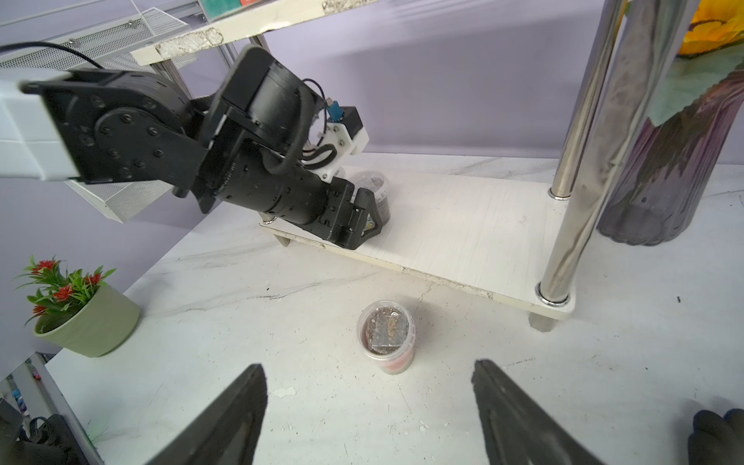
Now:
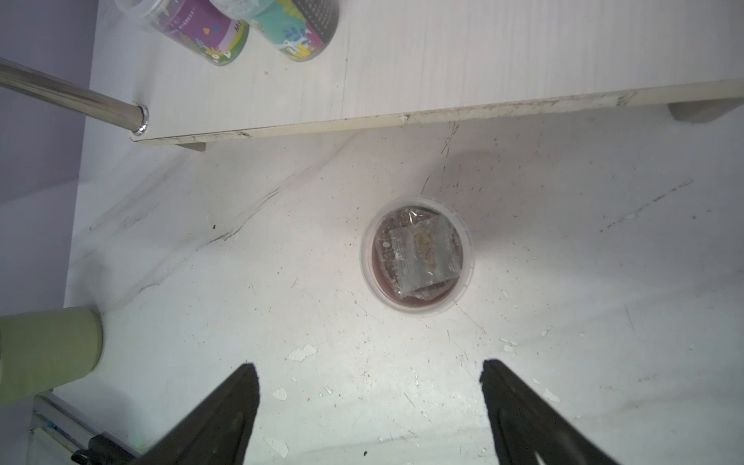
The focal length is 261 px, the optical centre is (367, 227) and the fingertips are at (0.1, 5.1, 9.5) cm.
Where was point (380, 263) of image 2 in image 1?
[367, 329]
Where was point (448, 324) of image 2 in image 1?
[390, 400]
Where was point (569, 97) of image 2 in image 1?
[469, 285]
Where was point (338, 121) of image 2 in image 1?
[372, 258]
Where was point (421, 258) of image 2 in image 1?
[388, 332]
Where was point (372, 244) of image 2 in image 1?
[364, 323]
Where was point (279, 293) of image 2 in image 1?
[289, 345]
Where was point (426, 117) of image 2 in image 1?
[412, 272]
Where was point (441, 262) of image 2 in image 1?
[397, 338]
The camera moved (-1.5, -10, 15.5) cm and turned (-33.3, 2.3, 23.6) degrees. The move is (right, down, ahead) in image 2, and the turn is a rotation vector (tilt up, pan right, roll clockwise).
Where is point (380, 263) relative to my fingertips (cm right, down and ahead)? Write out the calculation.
In image 1: (367, 329)
Lens distortion: small, but non-square pixels can throw off triangulation
Depth by eye: about 16.8 cm
Right of the camera = (x - centre x) * depth / focal length = (380 - 367) * 16.8 / 261 = 0.8 cm
Down from the camera = (y - centre y) * depth / focal length = (263 - 227) * 16.8 / 261 = 2.3 cm
Offset = (right, down, depth) - fingertips = (0.8, 2.3, 16.8) - (0.1, 5.1, 9.5) = (0.7, -2.8, 7.3) cm
If I closed now, would that point be between the fingertips? no
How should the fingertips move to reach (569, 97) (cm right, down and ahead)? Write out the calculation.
In image 1: (469, 285)
Lens distortion: small
Corrected for the turn = (469, 285) rotated by (33.3, -2.3, -23.6) degrees = (448, 84)
Parallax in x = 448 - 569 = -121 px
Pixels from centre = 448 - 367 = 81 px
Depth = (focal length * move right - pixels from centre * move ahead) / parallax = (261 * (-1.5) - 81 * 15.5) / (-121) = (-391.5 - 1255.5) / (-121) = -1647 / (-121) = 13.6 cm
Right of the camera: about 10.5 cm
Down from the camera: about -6.3 cm
Offset = (right, down, depth) - fingertips = (10.5, -6.3, 13.6) - (0.1, 5.1, 9.5) = (10.4, -11.4, 4.1) cm
If I closed now, would that point be between the fingertips? no
